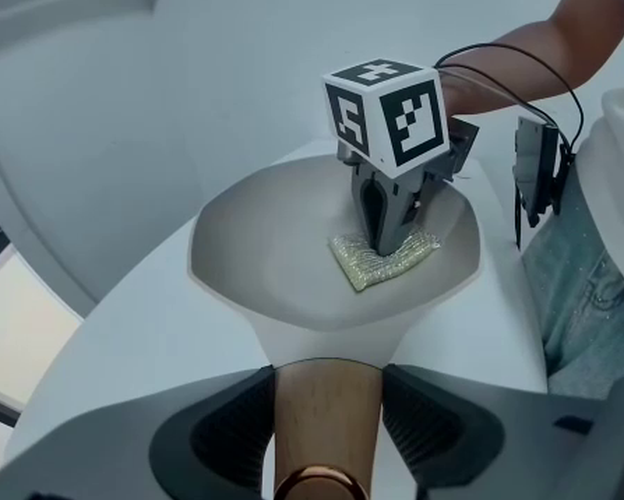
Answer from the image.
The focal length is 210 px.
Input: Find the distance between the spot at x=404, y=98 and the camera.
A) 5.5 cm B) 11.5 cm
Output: B
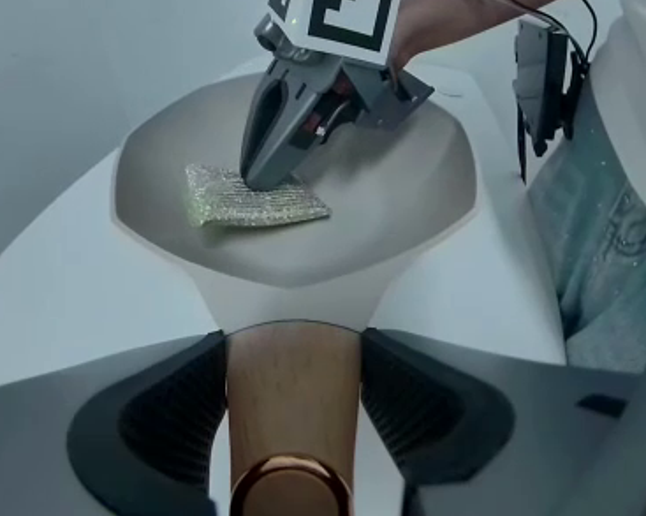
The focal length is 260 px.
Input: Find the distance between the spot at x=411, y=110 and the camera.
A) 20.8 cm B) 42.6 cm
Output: A
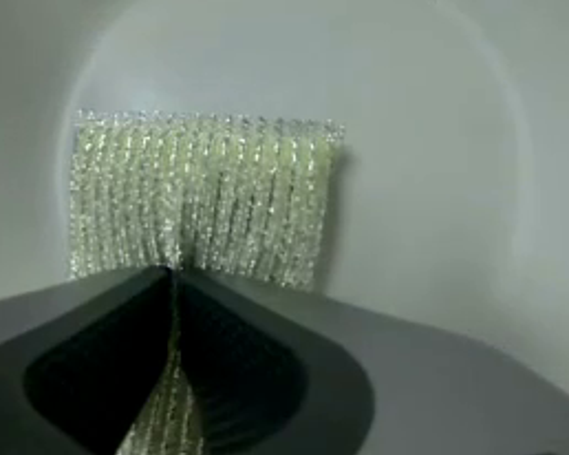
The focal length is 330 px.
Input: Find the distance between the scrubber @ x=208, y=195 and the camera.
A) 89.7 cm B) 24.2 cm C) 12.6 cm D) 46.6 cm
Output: C
